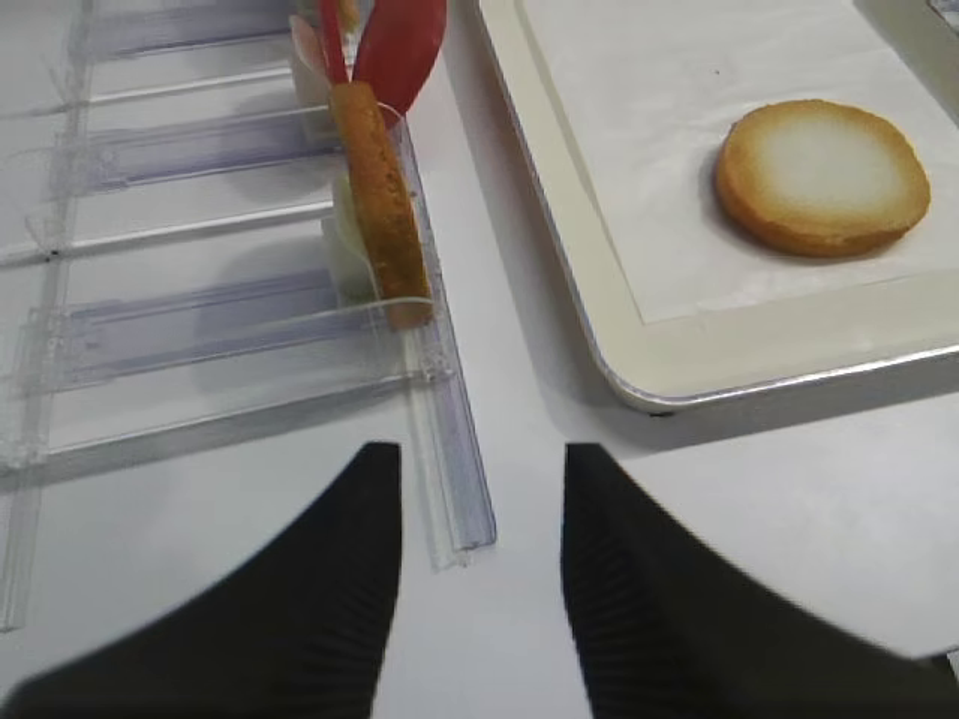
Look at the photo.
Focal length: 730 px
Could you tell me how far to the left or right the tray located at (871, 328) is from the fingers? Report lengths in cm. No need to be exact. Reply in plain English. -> The side-to-side move that centers the gripper on the tray located at (871, 328) is 17cm to the right.
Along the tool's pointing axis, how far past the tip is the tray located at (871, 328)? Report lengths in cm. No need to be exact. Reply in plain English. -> Counting only the direction the gripper points, the tray located at (871, 328) is ahead of the jaw tips by 20cm.
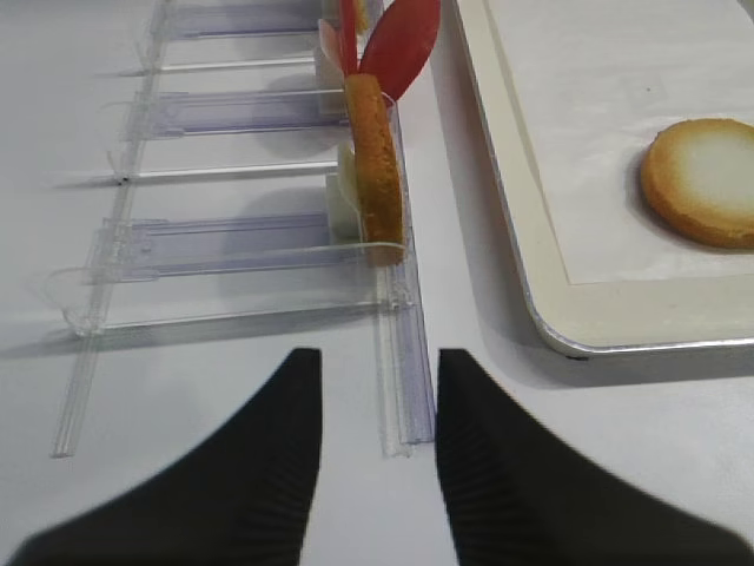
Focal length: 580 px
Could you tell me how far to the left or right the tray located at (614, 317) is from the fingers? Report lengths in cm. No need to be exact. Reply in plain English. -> The side-to-side move that centers the gripper on the tray located at (614, 317) is 13cm to the right.
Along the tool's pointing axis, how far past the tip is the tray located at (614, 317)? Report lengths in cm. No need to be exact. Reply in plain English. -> Counting only the direction the gripper points, the tray located at (614, 317) is ahead of the jaw tips by 17cm.
